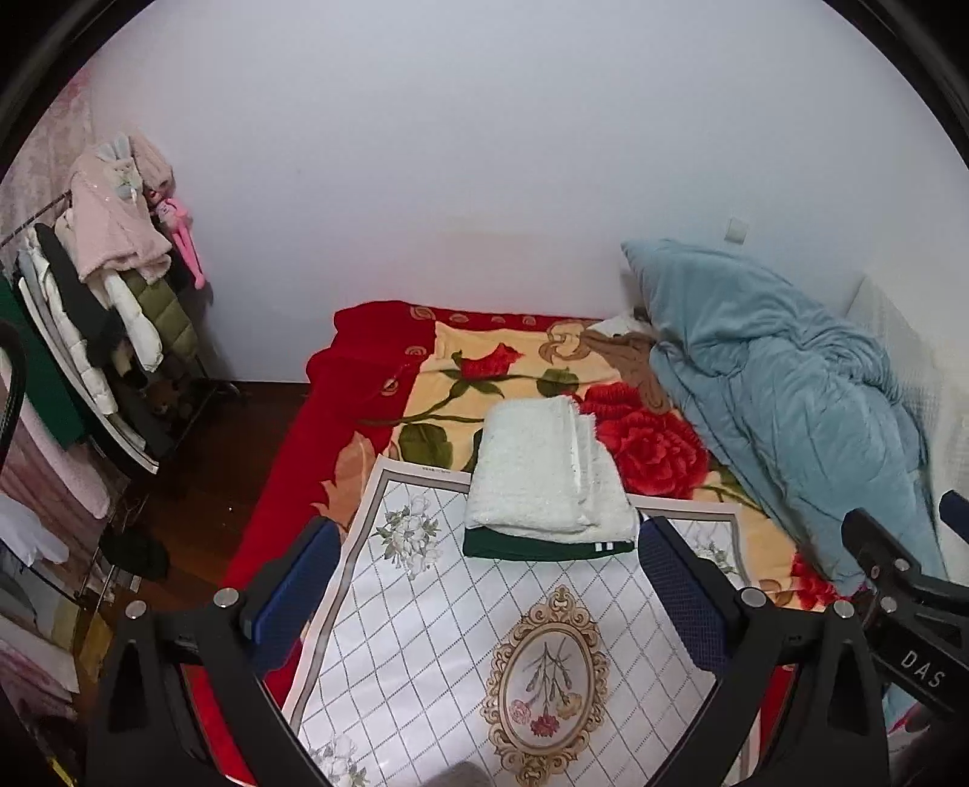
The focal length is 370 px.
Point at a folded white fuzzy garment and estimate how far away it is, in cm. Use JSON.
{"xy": [545, 473], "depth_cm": 70.5}
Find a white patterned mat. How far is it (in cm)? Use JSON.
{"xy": [485, 636], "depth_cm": 55.3}
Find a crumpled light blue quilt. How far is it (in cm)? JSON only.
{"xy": [788, 412], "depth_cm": 65.4}
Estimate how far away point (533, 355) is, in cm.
115.2
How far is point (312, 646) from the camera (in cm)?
52.3
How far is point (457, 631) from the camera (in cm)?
56.3
